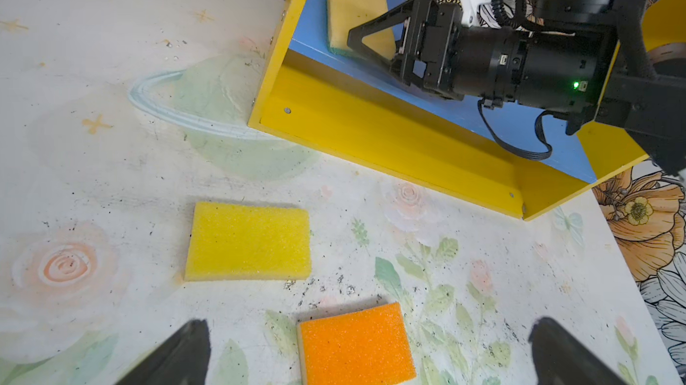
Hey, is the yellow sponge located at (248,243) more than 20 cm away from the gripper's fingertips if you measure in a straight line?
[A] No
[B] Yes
B
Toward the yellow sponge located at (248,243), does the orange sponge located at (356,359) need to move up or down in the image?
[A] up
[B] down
A
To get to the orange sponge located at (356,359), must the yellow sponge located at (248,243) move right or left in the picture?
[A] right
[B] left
A
